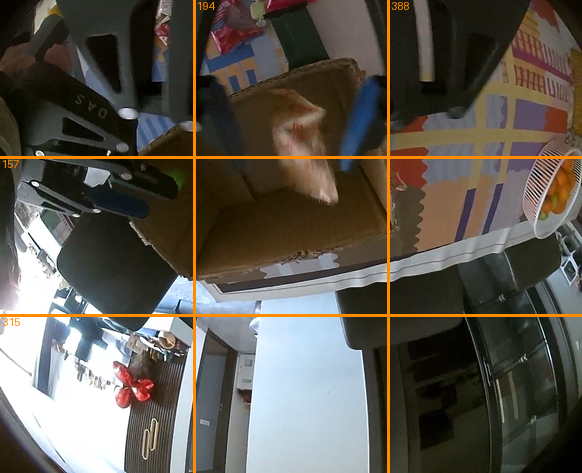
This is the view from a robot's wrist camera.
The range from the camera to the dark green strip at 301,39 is 19.0 centimetres.
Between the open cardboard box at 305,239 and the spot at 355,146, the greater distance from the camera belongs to the open cardboard box at 305,239.
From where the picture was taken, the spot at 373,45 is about 19.4 centimetres away.
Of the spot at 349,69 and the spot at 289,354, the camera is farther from the spot at 289,354.
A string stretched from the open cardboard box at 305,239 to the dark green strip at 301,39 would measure 22.8 centimetres.
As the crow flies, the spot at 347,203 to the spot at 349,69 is 14.2 centimetres.
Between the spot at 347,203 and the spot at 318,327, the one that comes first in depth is the spot at 347,203.
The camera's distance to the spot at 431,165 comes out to 29.5 centimetres.
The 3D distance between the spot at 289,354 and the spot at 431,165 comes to 117.6 centimetres.
